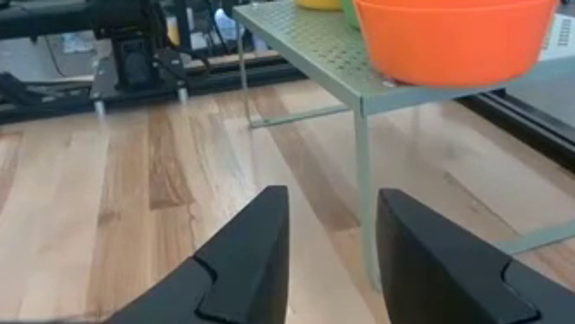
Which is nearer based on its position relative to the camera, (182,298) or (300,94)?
(182,298)

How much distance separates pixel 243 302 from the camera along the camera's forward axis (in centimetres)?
6.5

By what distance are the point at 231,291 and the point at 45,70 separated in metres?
0.934

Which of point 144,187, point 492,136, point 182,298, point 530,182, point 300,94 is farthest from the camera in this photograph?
point 300,94

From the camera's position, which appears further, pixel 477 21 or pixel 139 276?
pixel 139 276

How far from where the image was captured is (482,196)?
0.468 m

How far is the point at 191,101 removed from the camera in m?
0.732

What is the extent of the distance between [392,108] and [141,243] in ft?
0.774

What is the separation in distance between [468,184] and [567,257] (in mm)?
114

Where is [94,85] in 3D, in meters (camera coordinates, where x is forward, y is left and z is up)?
(0.743, 0.259, 0.103)

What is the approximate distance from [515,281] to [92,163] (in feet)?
1.848

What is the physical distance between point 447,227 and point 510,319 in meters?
0.026

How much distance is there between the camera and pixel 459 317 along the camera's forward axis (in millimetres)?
70

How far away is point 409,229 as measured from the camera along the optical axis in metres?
0.088

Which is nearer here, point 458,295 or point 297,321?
point 458,295

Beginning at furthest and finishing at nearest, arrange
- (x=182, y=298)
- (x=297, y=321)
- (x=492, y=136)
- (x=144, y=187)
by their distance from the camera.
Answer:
(x=492, y=136), (x=144, y=187), (x=297, y=321), (x=182, y=298)

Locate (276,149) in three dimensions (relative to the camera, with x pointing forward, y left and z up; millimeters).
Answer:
(580, 12, 13)

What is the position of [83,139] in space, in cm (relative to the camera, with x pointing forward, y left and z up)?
(64.4, 23.4, 2.7)

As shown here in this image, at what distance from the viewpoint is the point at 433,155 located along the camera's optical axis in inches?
21.23

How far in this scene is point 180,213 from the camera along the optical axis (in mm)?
481

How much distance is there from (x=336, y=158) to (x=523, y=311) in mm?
490

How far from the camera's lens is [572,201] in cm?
44.9

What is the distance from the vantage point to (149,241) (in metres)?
0.447
